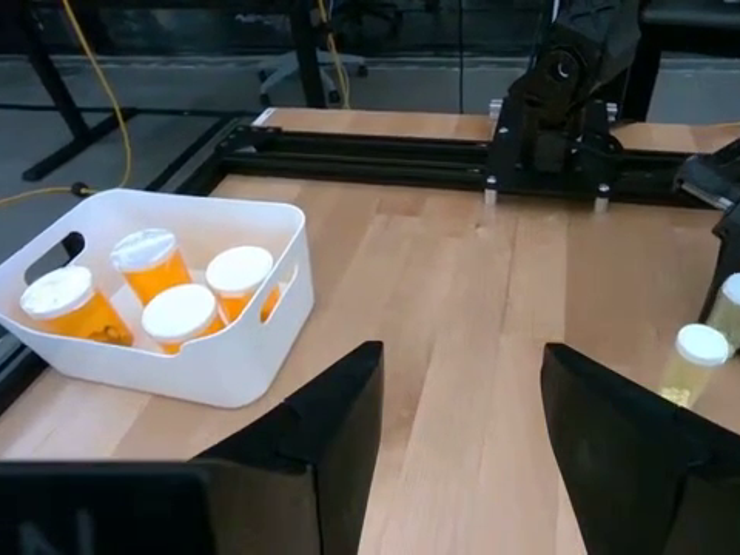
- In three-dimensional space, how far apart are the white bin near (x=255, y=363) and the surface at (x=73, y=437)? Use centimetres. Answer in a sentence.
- As the crow flies, the white bin near (x=255, y=363) to the surface at (x=73, y=437) is 13.5 centimetres.
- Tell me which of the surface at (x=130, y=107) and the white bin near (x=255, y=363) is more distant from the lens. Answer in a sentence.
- From the camera's viewpoint, the farther of the surface at (x=130, y=107) and the white bin near (x=255, y=363) is the surface at (x=130, y=107).
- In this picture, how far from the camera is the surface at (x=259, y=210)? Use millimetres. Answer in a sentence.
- The camera is separated from the surface at (x=259, y=210) by 389 millimetres.
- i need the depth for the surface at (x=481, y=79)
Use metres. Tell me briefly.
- The surface at (x=481, y=79) sits 2.867 metres from the camera.
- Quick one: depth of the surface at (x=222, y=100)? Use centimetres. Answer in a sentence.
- The range from the camera to the surface at (x=222, y=100) is 307.1 centimetres.
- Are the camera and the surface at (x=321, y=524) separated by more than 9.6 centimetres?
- no
